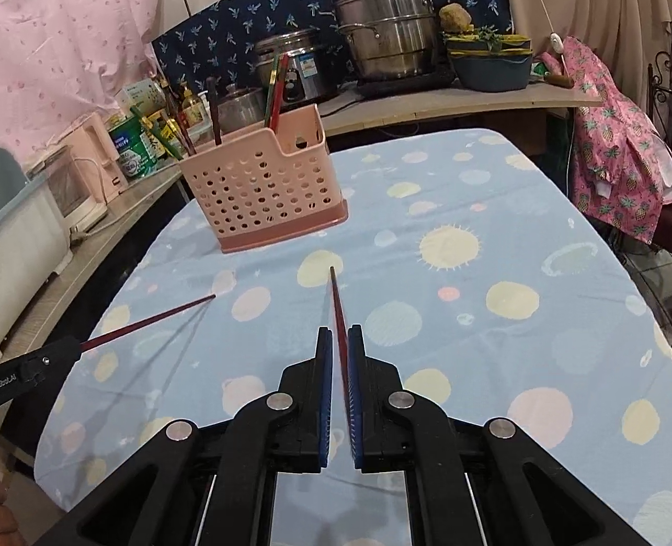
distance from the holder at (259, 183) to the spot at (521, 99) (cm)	62.7
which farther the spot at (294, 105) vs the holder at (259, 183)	spot at (294, 105)
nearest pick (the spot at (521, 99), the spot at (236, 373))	spot at (236, 373)
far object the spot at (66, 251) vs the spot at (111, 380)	spot at (66, 251)
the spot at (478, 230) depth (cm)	32.3
